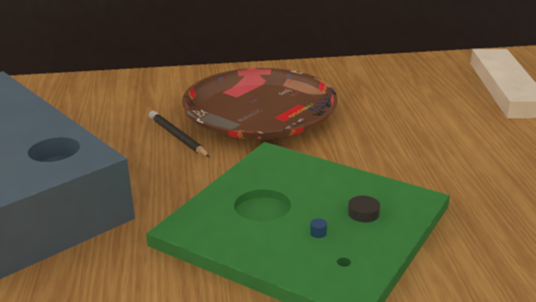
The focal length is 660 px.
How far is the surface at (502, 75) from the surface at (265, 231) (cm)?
Approx. 31.7 cm.
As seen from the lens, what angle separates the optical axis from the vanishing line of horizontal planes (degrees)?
Approx. 29°.
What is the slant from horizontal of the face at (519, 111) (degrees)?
Approx. 90°.
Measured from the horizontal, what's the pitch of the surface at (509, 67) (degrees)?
Approx. 0°.
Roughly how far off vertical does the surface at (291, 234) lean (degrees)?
Approx. 90°.
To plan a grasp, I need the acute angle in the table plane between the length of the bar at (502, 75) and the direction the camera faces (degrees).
Approx. 1°.
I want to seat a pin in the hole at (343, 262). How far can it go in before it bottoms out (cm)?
Approx. 0.6 cm.
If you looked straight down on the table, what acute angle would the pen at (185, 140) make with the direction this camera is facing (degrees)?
Approx. 36°.
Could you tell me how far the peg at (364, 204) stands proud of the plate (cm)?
Approx. 0.7 cm.
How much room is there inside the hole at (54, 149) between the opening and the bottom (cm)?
Approx. 1.4 cm.
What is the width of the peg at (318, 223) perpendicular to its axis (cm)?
Approx. 1.0 cm.
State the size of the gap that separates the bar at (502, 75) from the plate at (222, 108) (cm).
Approx. 14.5 cm.
